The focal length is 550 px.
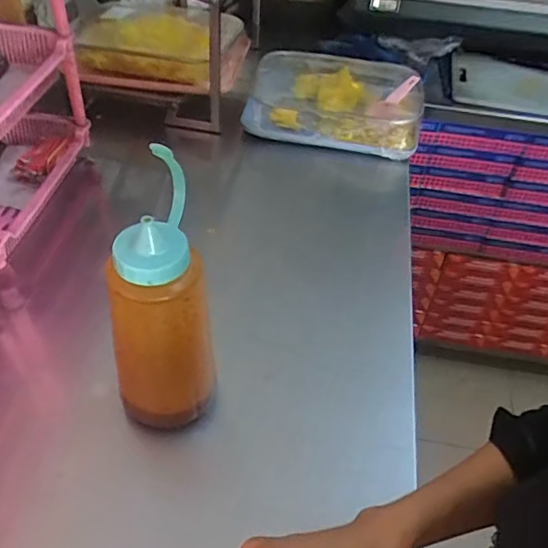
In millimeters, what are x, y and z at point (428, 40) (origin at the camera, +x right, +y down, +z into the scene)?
(359, -540, 1266)

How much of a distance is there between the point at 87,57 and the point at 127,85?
96 millimetres

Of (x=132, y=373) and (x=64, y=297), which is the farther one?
(x=64, y=297)

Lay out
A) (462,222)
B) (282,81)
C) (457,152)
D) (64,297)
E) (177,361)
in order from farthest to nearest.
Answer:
1. (462,222)
2. (457,152)
3. (282,81)
4. (64,297)
5. (177,361)

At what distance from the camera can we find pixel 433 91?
119.9cm

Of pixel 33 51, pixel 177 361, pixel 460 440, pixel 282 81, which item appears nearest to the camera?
pixel 177 361

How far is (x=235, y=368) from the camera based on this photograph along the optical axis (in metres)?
0.63

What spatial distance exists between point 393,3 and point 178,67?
0.58 metres

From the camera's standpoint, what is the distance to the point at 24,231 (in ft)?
2.39

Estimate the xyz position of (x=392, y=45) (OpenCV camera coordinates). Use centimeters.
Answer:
(28.0, -54.1, 129.6)

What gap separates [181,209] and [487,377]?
61.54 inches

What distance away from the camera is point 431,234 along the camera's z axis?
1371 millimetres

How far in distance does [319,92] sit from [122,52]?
0.37 metres

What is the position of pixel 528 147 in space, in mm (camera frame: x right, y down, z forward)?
(545, -270, 1170)

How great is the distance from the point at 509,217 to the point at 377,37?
0.53 meters

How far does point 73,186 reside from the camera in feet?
2.87

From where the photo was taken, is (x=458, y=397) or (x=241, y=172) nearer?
(x=241, y=172)

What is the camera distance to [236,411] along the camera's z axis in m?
0.60

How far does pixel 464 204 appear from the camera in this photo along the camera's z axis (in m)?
1.30

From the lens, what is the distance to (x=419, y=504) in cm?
35.8

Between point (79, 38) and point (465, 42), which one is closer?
point (79, 38)

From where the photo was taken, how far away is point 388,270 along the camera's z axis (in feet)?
2.35

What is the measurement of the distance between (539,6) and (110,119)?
0.94m
